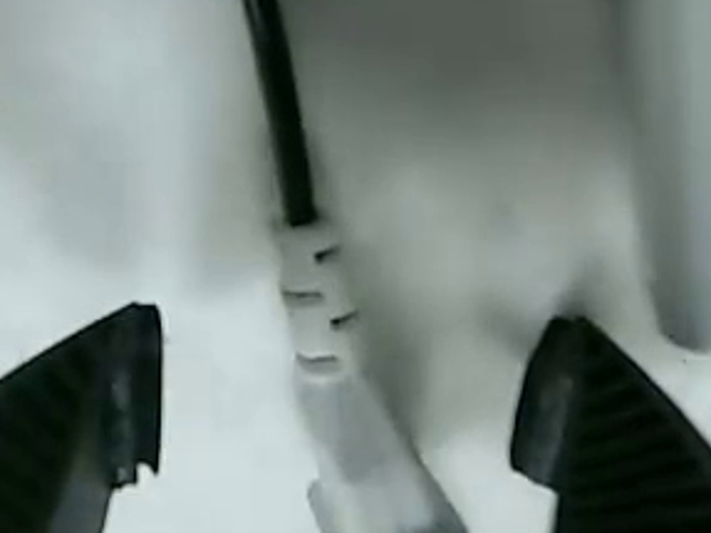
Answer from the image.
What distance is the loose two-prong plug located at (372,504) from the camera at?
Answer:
about 5.4 inches
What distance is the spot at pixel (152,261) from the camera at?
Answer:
about 5.1 inches
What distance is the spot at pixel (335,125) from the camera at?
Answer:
about 4.7 inches
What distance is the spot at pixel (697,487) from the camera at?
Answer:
about 4.0 inches
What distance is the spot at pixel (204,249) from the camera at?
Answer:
about 5.0 inches
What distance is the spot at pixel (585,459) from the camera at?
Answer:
about 4.2 inches
